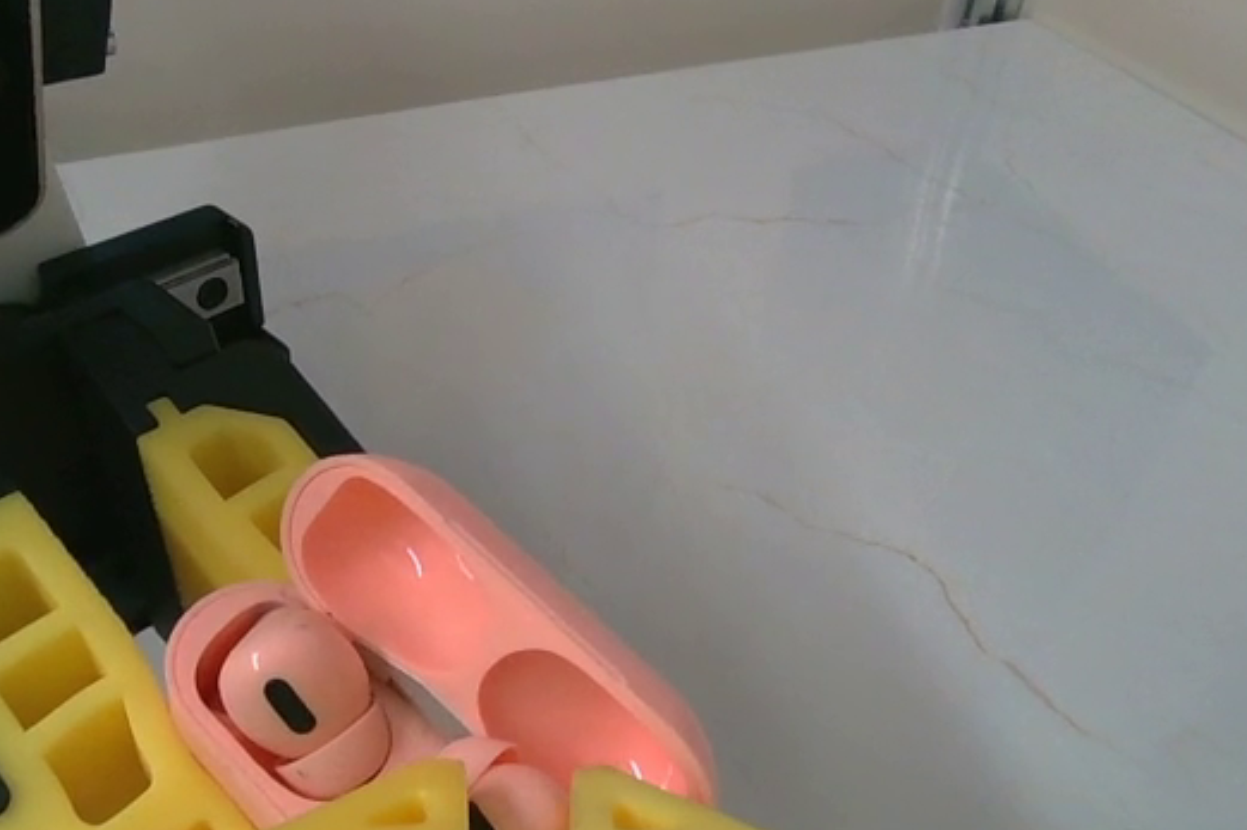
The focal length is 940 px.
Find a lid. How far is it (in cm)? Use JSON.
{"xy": [499, 630], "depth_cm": 10.1}
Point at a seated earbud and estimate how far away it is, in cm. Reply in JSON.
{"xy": [295, 697], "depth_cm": 9.8}
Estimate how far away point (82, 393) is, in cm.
13.6
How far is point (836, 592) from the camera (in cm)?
29.2
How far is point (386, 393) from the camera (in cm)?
37.9
